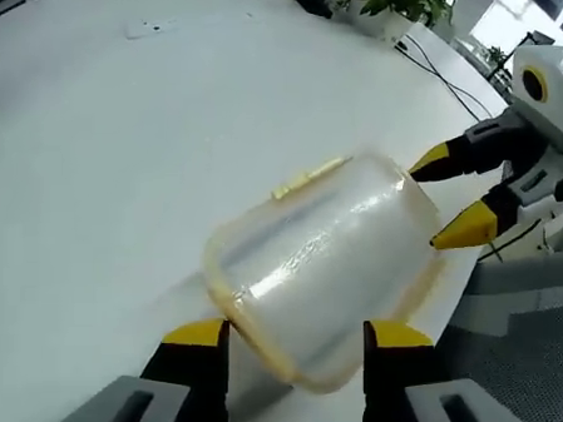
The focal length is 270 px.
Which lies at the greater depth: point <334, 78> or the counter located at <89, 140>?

point <334, 78>

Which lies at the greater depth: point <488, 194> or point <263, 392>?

point <263, 392>

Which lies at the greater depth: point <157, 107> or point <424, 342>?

point <157, 107>

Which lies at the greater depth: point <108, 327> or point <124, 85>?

point <124, 85>

